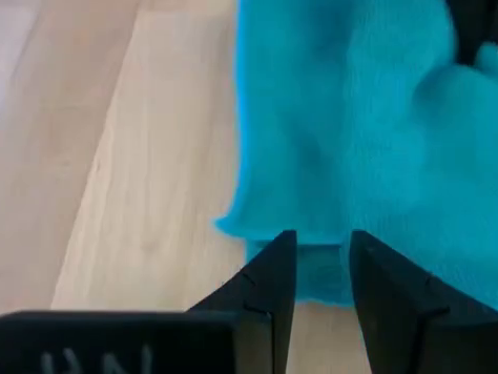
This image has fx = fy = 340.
Q1. If I wanted my jaws lined up with the teal towel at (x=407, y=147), how far would I slide sideways? Roughly is fine.
A1. About 34 mm to the right.

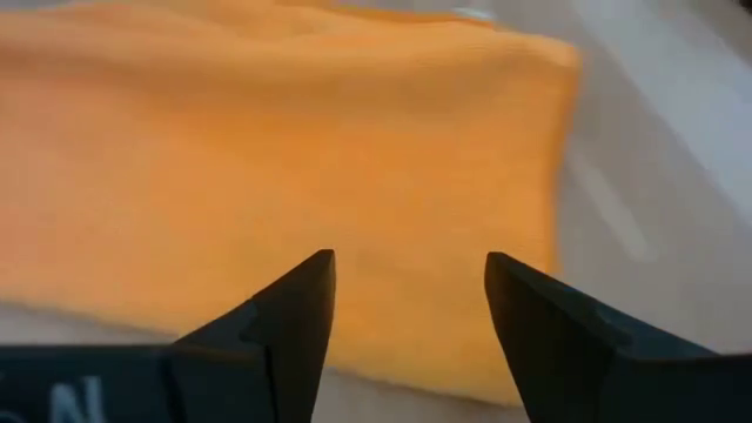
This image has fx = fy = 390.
Q2. If I wanted my jaws lined up with the orange towel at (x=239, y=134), how far would I slide sideways? Roughly is fine.
A2. About 76 mm to the left.

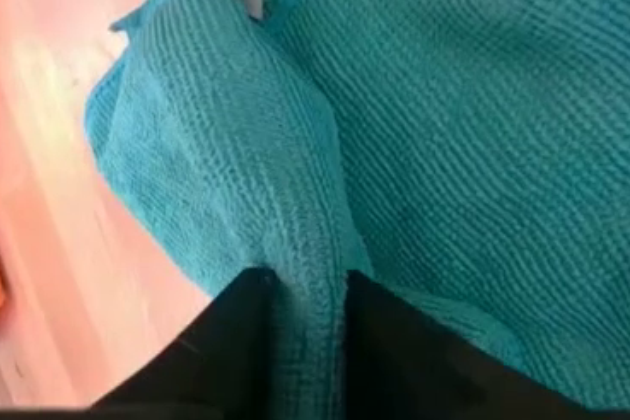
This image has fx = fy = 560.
Q3. If I wanted my jaws lined up with the teal towel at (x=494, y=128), how far would I slide sideways? Roughly is fine.
A3. About 35 mm to the right.

